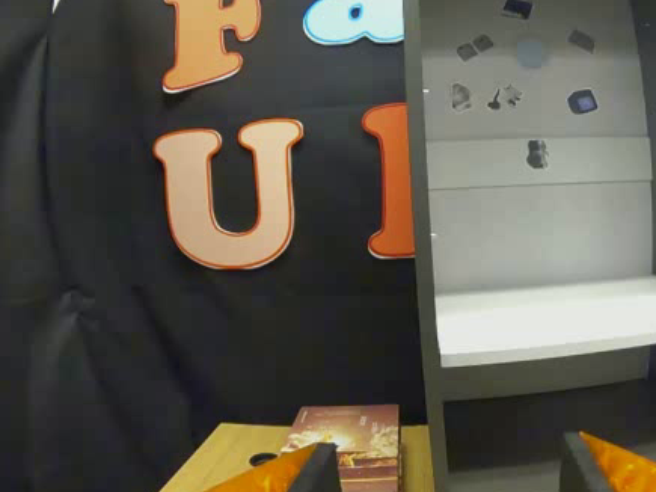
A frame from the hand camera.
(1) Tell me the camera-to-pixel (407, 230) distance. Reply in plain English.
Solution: Along the camera's viewing axis, pixel (407, 230) is 862mm out.
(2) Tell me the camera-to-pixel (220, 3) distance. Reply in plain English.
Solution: Along the camera's viewing axis, pixel (220, 3) is 908mm out.
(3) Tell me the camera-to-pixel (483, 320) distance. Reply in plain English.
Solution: Along the camera's viewing axis, pixel (483, 320) is 500mm out.
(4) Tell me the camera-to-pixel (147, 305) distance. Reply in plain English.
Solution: Along the camera's viewing axis, pixel (147, 305) is 1022mm out.
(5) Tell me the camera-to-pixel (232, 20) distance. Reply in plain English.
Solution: Along the camera's viewing axis, pixel (232, 20) is 909mm out.
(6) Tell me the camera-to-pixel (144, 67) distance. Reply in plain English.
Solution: Along the camera's viewing axis, pixel (144, 67) is 947mm out.
